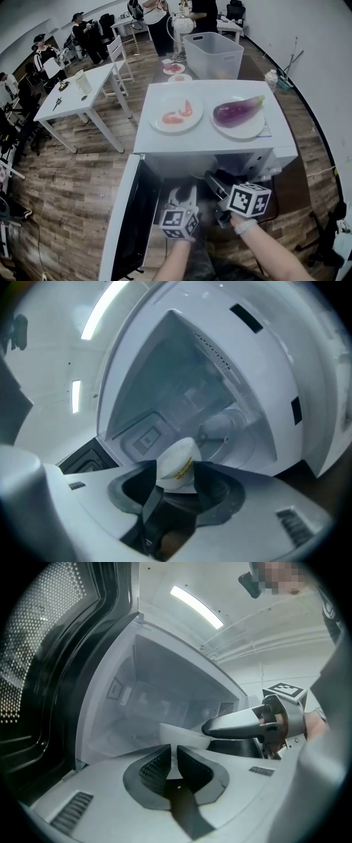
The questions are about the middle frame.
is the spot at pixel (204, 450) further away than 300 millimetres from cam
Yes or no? no
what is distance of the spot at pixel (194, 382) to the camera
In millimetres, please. 301 millimetres
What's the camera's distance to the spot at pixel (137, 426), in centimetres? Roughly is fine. 30 centimetres
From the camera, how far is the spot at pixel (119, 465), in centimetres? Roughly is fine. 19 centimetres
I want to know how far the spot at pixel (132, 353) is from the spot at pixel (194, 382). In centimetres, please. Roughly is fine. 27 centimetres
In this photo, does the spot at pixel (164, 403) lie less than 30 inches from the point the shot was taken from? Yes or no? yes
